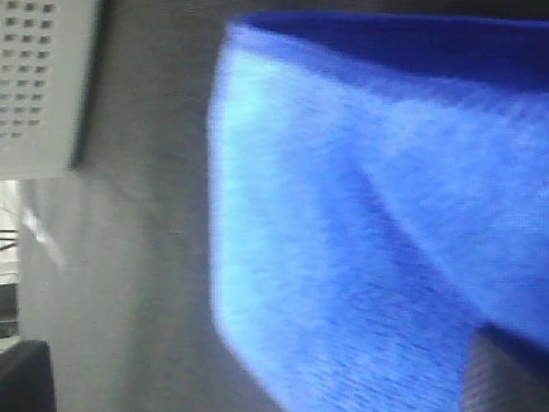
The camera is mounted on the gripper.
Query: I want to know how far the point at (106, 173) is from the camera.
1) 0.351 m
2) 0.656 m
3) 1.225 m
4) 2.287 m
Result: 1
Query: In this picture, how far from the camera is the point at (385, 369)?
1) 0.141 m
2) 0.206 m
3) 0.097 m
Result: 1
Query: Please tell me the depth of the point at (223, 353) as seen from the camera.
1) 0.520 m
2) 1.030 m
3) 0.263 m
4) 2.039 m
Result: 3
Query: I want to know how far the point at (152, 188) is from the camera.
1) 0.207 m
2) 0.304 m
Result: 2
Query: Is the separation between the point at (153, 135) and the camera under 0.21 m?
1) No
2) Yes
Result: 1
